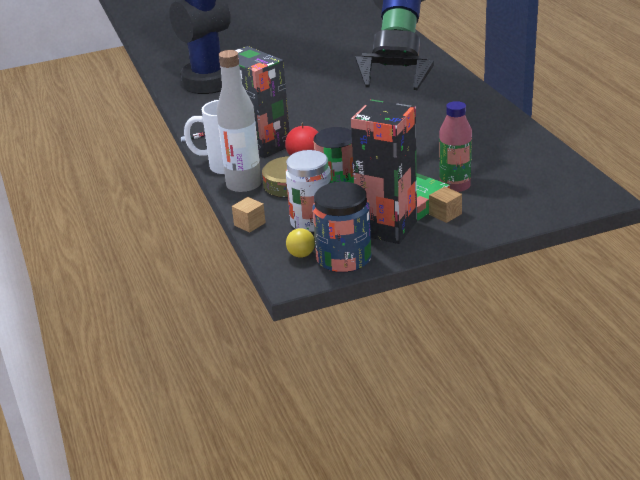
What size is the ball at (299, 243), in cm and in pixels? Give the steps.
Physical span ≈ 4.1 cm
Edges: (294, 255), (306, 230)
Span in pixels = √((306 - 294)² + (255 - 230)²) = 28 px
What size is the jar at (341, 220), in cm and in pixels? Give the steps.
Physical span ≈ 12.8 cm
Edges: (340, 182), (343, 272)
Span in pixels = √((343 - 340)² + (272 - 182)²) = 90 px
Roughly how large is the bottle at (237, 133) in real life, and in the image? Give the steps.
Physical span ≈ 23.6 cm
Edges: (228, 50), (244, 191)
Span in pixels = √((244 - 228)² + (191 - 50)²) = 142 px
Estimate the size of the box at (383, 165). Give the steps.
Physical span ≈ 20.8 cm
Edges: (383, 101), (385, 240)
Span in pixels = √((385 - 383)² + (240 - 101)²) = 139 px
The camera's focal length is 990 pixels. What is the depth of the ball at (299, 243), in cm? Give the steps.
Distance from the camera = focal length × physical span / span in pixels = 990 × 4.1 / 28 = 145.0 cm
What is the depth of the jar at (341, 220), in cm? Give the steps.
Distance from the camera = focal length × physical span / span in pixels = 990 × 12.8 / 90 = 140.8 cm
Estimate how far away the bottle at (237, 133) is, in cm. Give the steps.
Distance from the camera = focal length × physical span / span in pixels = 990 × 23.6 / 142 = 164.5 cm
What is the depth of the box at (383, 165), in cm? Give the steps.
Distance from the camera = focal length × physical span / span in pixels = 990 × 20.8 / 139 = 148.1 cm
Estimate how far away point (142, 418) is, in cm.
253.8
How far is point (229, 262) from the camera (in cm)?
311.9
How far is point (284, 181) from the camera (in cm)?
158.8
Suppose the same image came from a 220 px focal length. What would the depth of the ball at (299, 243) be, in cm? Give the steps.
Distance from the camera = focal length × physical span / span in pixels = 220 × 4.1 / 28 = 32.2 cm
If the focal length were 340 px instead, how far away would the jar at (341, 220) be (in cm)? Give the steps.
Distance from the camera = focal length × physical span / span in pixels = 340 × 12.8 / 90 = 48.4 cm
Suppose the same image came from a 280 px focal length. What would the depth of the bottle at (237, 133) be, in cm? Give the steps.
Distance from the camera = focal length × physical span / span in pixels = 280 × 23.6 / 142 = 46.5 cm
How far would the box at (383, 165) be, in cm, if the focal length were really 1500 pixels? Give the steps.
Distance from the camera = focal length × physical span / span in pixels = 1500 × 20.8 / 139 = 224.5 cm
